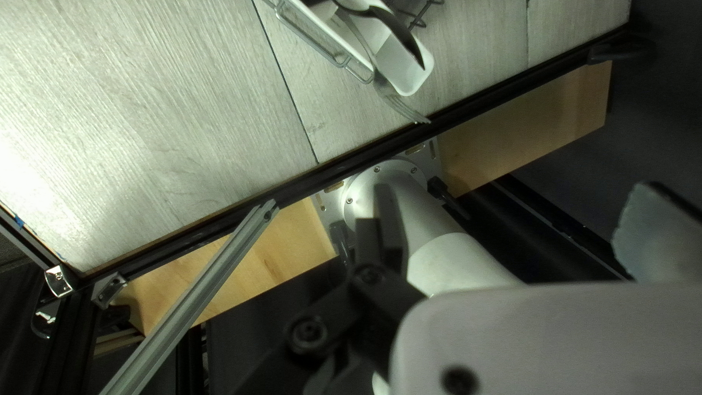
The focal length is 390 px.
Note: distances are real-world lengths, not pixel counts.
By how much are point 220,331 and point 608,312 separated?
2.977 ft

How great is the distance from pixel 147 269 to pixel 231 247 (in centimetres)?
12.1

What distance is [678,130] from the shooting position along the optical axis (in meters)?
0.550

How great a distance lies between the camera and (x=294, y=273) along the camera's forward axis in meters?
0.573

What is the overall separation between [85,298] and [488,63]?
0.548 m

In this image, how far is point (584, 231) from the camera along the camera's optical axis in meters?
0.782

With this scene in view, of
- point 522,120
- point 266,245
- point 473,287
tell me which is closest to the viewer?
point 473,287

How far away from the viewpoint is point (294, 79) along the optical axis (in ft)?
1.398

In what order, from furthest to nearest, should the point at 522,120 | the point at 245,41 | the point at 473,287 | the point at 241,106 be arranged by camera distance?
the point at 522,120
the point at 241,106
the point at 245,41
the point at 473,287

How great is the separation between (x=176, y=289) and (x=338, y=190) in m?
0.247

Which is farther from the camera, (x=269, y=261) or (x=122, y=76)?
(x=269, y=261)

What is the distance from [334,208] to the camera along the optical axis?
53.0cm

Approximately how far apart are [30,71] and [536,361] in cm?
43.6

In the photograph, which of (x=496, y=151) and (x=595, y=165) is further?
(x=595, y=165)

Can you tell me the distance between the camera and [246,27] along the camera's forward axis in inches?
15.14

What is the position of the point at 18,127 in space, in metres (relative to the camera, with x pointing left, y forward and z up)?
(0.302, 0.363, 0.063)

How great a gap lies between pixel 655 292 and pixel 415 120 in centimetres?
43.3

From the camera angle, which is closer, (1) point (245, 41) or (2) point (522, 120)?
(1) point (245, 41)

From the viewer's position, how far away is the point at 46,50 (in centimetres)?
34.1

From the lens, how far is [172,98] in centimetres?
39.5

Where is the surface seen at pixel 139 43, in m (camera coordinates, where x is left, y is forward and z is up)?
(0.190, 0.361, 0.139)

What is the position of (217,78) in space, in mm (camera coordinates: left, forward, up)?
(131, 399, 118)

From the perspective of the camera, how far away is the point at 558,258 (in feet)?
2.512
